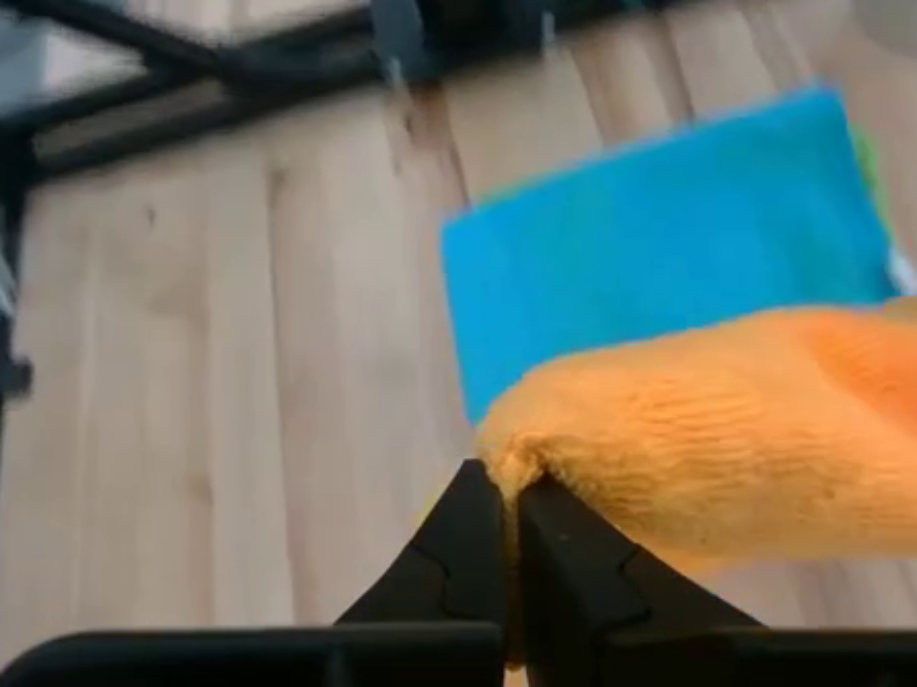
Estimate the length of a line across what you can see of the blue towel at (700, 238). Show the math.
True span: about 19.7 cm
Edges: (451, 313), (866, 189)
Apparent span = sqrt((866 - 451)^2 + (313 - 189)^2) = 433 px
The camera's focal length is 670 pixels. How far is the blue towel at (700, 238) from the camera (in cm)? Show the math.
Depth = focal length * true span / apparent span = 670 * 19.7 / 433 = 30.5 cm
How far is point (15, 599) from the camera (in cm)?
40.1
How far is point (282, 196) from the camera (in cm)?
48.3
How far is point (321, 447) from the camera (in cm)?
40.0
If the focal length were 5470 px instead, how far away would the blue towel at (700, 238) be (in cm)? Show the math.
Depth = focal length * true span / apparent span = 5470 * 19.7 / 433 = 248.9 cm
